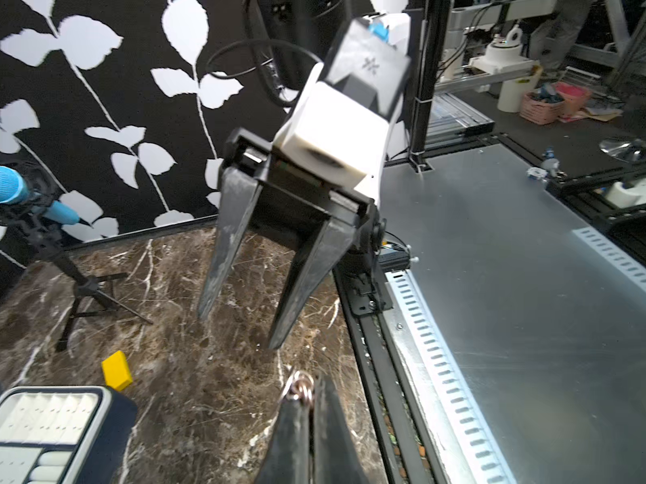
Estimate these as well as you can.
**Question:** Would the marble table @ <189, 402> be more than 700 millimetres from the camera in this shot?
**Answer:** no

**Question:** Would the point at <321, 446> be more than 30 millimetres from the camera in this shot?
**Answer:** yes

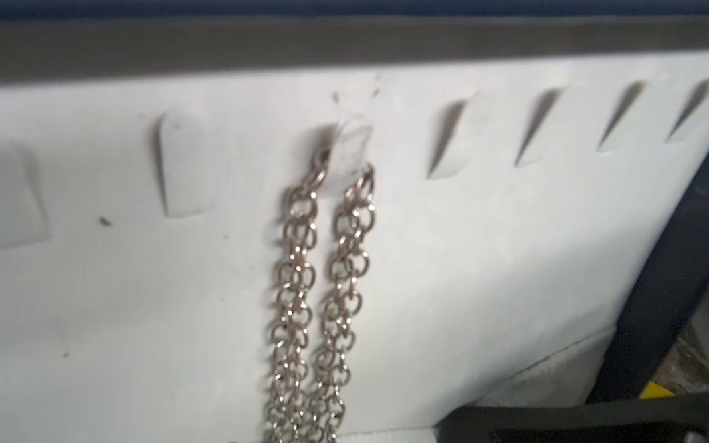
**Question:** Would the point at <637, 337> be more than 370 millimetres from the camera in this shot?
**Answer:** no

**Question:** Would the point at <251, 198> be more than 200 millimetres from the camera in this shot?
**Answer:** no

